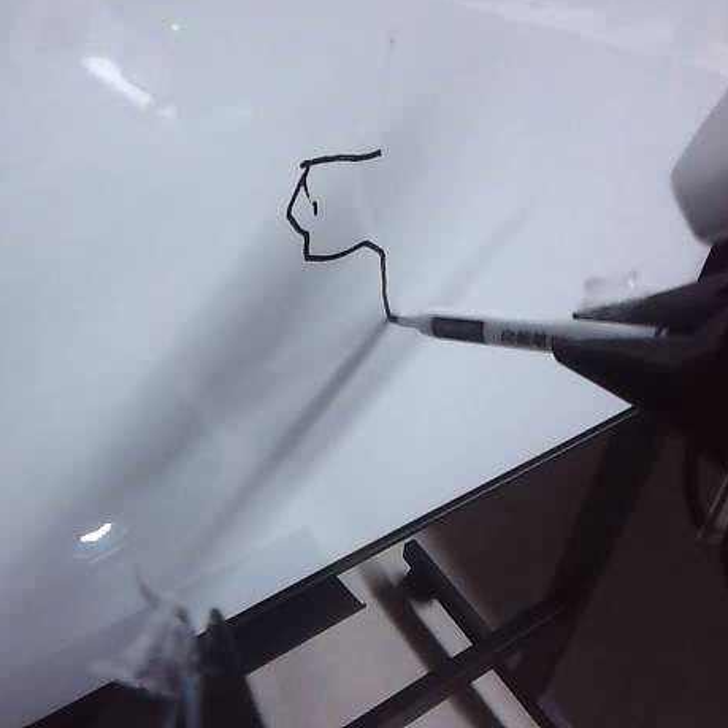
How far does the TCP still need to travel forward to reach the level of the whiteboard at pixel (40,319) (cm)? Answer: 18 cm
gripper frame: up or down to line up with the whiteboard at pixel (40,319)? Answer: down
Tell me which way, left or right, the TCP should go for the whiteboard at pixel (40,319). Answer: left
